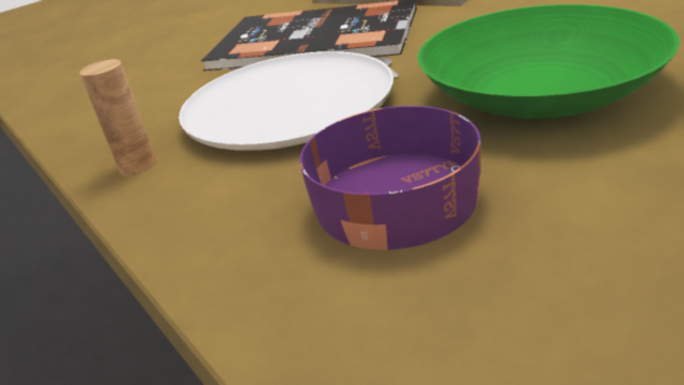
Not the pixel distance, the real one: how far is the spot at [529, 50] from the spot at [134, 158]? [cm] Approximately 32.8 cm
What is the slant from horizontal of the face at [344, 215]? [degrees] Approximately 86°
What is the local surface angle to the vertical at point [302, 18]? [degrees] Approximately 90°
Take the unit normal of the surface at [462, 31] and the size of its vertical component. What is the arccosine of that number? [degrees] Approximately 58°
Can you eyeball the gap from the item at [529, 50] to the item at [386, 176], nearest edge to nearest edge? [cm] Approximately 2.8 cm
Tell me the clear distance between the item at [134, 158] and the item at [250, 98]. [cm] Approximately 2.8 cm
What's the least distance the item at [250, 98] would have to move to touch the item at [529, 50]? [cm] Approximately 3.2 cm
